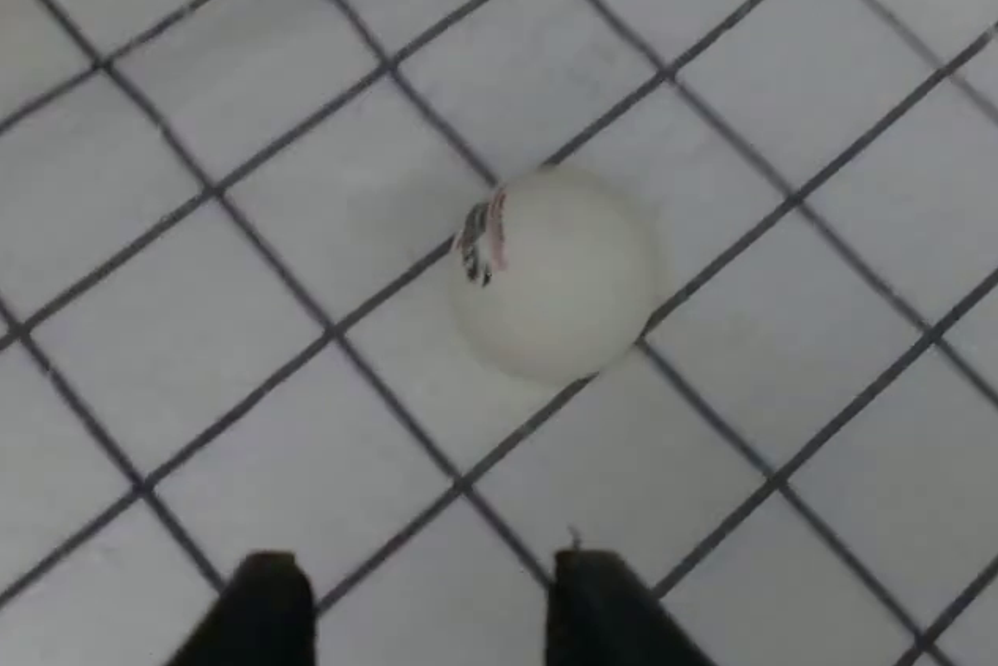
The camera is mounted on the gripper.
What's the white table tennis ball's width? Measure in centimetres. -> 4.0
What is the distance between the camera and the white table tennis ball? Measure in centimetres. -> 25.7
